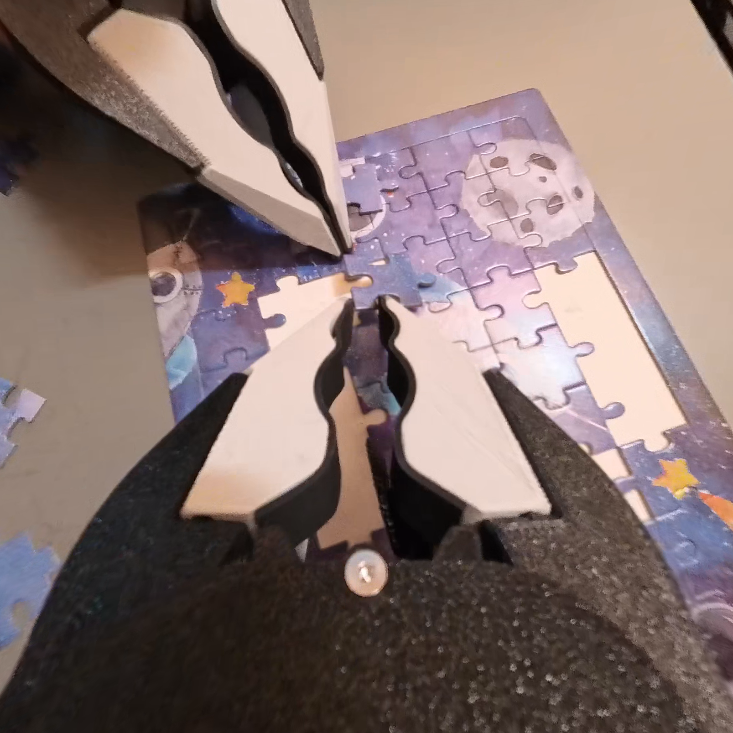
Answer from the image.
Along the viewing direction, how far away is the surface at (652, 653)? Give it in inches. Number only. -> 2.0
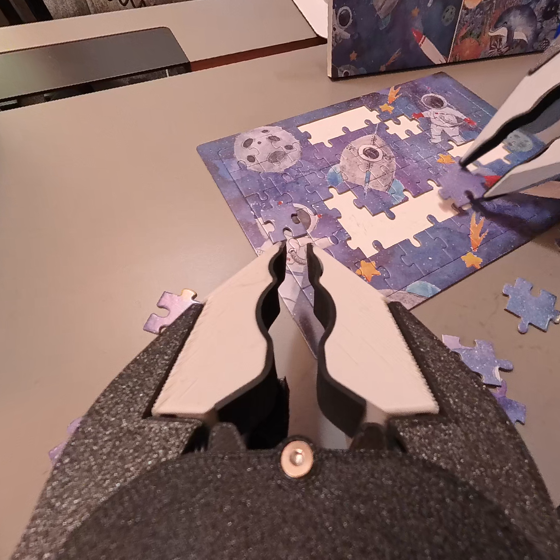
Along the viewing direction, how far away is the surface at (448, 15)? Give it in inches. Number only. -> 11.4
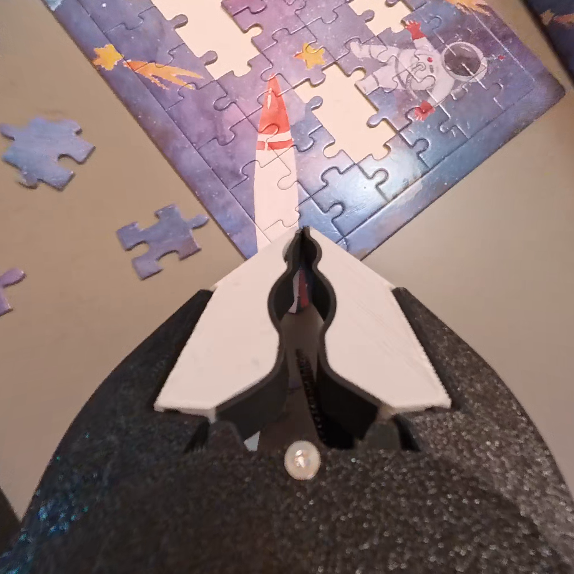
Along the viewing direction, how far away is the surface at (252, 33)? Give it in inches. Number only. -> 6.5
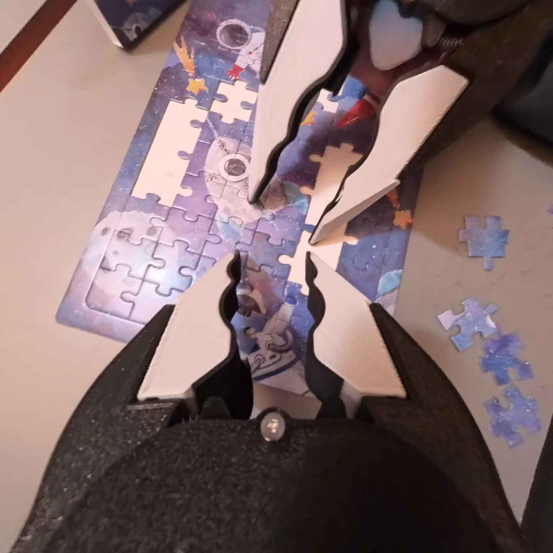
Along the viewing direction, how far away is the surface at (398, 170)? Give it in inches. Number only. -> 4.4
